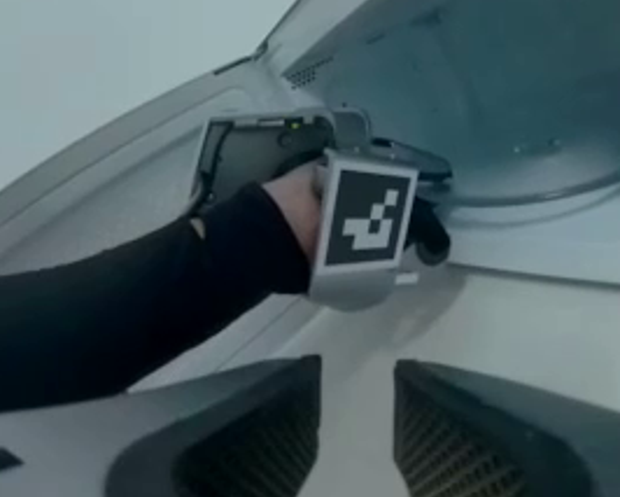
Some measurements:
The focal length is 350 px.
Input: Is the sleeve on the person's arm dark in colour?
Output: Yes, the sleeve is dark.
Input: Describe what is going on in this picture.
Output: A person's arm in a dark sleeve reaches toward a pale, curved surface with an open grey compartment, with a patterned marker by the hand and two dark gripper fingers in the foreground.
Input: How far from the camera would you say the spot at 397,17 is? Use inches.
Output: approximately 13.0 inches
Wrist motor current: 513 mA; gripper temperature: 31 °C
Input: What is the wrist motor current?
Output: 513 mA
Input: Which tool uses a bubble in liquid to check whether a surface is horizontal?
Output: A spirit level
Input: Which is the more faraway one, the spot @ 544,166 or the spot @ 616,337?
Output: the spot @ 544,166
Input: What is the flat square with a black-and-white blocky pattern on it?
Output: A fiducial marker
